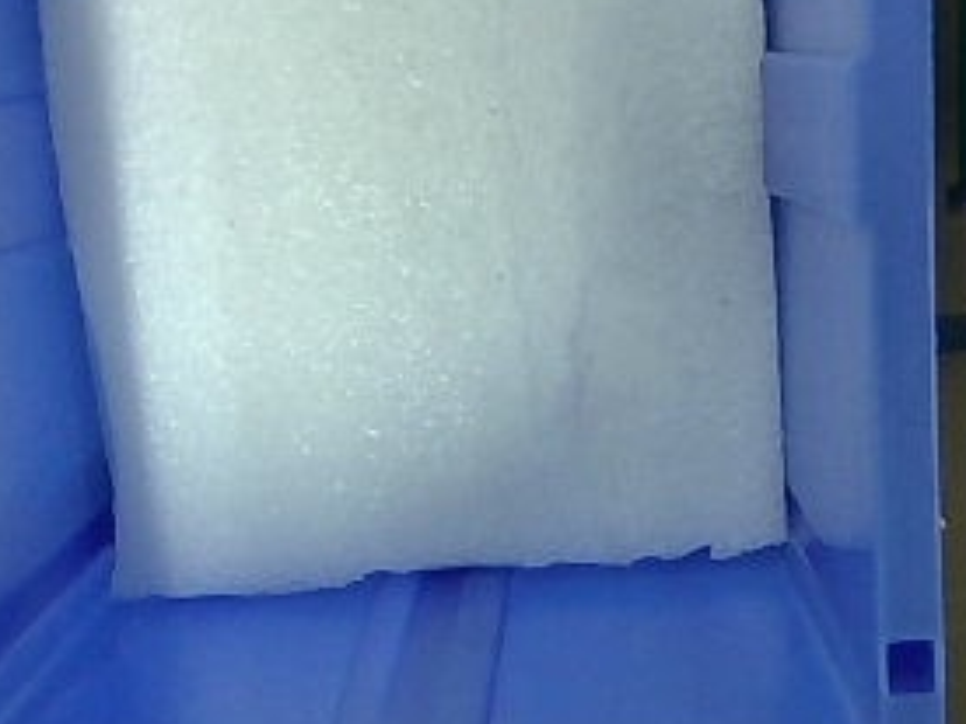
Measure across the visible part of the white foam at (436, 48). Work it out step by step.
True size ≈ 16.6 cm
Endpoints: (50, 66), (760, 34)
Size in pixels = √((760 − 50)² + (66 − 34)²) = 711 px
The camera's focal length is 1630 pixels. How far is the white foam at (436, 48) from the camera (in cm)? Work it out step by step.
Distance = focal length × true size ÷ size in pixels = 1630 × 16.6 ÷ 711 = 38.1 cm
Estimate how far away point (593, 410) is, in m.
0.40
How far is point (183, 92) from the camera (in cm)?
38.4
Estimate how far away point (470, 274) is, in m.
0.39
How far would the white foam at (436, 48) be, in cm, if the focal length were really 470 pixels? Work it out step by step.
Distance = focal length × true size ÷ size in pixels = 470 × 16.6 ÷ 711 = 11.0 cm
